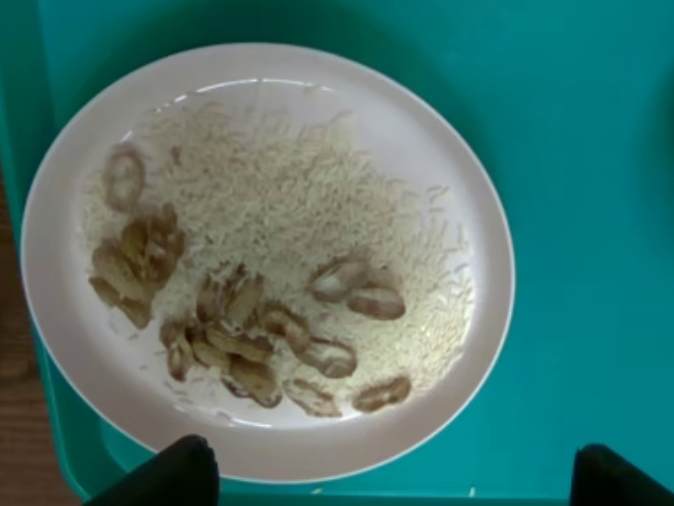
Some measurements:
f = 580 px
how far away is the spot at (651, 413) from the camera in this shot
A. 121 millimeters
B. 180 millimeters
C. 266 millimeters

C. 266 millimeters

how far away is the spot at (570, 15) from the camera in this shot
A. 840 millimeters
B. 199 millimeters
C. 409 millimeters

B. 199 millimeters

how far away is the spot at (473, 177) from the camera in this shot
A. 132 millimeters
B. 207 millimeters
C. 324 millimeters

B. 207 millimeters

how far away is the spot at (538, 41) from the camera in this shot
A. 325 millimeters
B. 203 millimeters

B. 203 millimeters

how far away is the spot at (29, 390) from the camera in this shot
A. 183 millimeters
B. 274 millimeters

B. 274 millimeters

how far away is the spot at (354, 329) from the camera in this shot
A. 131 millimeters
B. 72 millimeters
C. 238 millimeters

C. 238 millimeters

